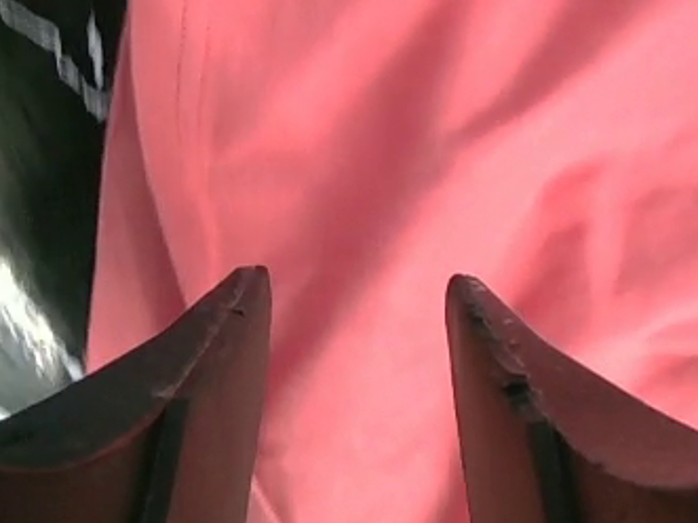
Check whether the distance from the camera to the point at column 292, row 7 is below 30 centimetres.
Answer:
Yes.
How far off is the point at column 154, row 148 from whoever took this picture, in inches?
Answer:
6.9 inches.
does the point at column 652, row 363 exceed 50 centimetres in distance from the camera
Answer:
No.
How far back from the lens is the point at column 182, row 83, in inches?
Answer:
6.8 inches.
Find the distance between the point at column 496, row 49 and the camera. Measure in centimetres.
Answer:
18.8 centimetres.
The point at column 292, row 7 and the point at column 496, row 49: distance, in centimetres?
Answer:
4.9 centimetres.
